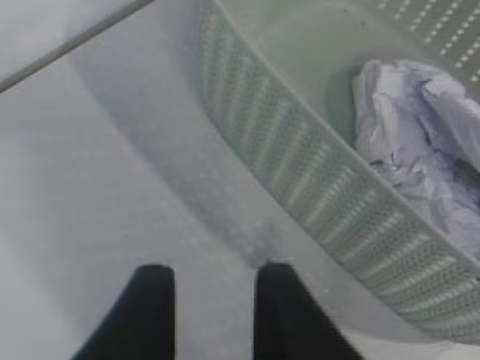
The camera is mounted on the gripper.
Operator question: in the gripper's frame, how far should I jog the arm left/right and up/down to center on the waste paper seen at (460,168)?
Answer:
0.118 m to the right and 0.069 m down
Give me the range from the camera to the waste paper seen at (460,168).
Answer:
0.344 m
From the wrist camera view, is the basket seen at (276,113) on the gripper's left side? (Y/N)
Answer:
N
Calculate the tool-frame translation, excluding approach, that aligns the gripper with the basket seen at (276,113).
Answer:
0.025 m to the right and 0.021 m down
